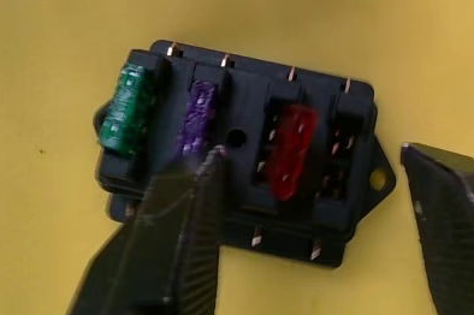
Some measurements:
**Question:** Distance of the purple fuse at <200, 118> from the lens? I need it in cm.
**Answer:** That's 11.0 centimetres.

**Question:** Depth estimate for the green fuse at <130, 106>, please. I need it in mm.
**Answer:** Somewhere near 110 millimetres.

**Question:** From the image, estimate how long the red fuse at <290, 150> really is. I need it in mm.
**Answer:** close to 22 millimetres

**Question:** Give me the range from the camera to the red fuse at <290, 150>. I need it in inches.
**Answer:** Its depth is about 4.4 inches.

